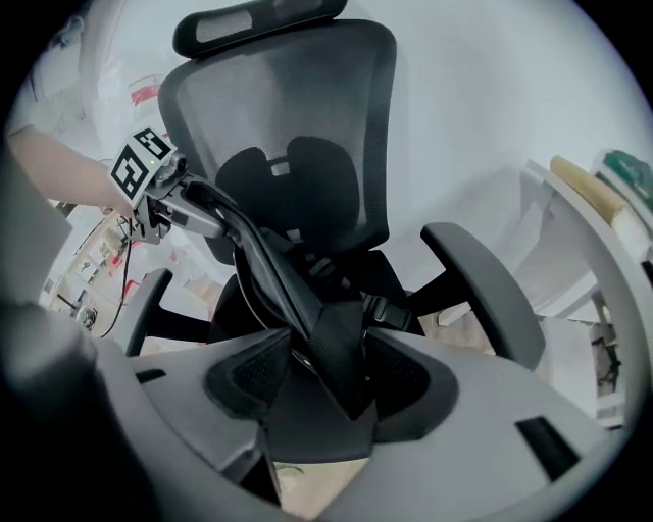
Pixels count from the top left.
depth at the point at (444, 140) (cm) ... 26.0
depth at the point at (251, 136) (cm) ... 24.7
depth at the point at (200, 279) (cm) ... 97.4
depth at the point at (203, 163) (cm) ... 26.5
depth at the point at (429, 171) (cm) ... 32.7
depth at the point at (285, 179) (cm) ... 30.2
